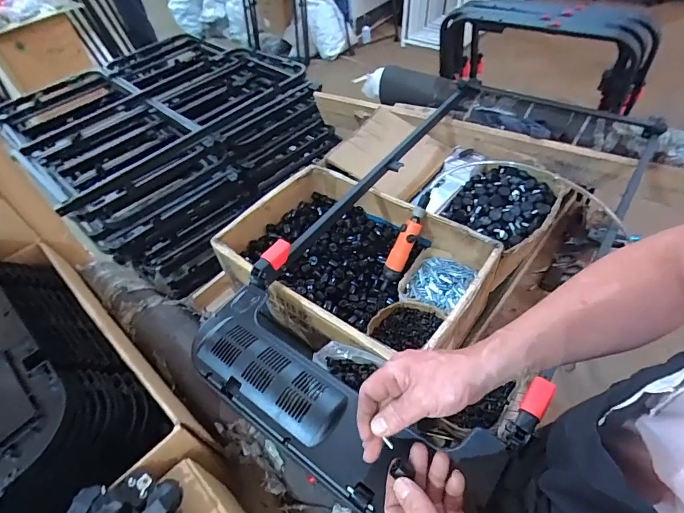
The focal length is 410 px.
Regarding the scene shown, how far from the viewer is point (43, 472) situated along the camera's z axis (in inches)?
17.67

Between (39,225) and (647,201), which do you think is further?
(647,201)

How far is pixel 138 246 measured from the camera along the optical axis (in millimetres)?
1422

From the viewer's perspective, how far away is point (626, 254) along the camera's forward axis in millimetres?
421

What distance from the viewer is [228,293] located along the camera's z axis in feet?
3.417

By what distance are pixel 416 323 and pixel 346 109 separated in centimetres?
79.3

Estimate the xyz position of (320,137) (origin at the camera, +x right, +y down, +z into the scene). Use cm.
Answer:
(-10.0, -54.8, 187.8)

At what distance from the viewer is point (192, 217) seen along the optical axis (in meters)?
1.516

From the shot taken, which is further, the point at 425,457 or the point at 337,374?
the point at 337,374

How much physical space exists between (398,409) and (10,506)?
43.1 cm

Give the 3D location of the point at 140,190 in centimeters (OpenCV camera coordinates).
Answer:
(-68.2, -22.3, 137.6)

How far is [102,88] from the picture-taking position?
207.8 centimetres

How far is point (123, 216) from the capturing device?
1.348 metres

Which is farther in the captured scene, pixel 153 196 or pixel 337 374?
pixel 153 196

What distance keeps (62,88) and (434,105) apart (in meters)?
1.857

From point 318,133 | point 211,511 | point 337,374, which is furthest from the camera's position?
point 318,133

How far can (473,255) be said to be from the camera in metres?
0.856

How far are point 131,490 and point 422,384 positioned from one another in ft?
1.155

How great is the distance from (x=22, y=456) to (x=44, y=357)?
0.120 metres

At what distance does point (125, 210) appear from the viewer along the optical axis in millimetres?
1350

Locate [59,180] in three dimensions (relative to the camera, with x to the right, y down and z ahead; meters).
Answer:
(-1.022, -0.276, 1.473)

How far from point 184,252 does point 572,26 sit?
1.412 m

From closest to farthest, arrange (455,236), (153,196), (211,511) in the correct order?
(211,511) < (455,236) < (153,196)
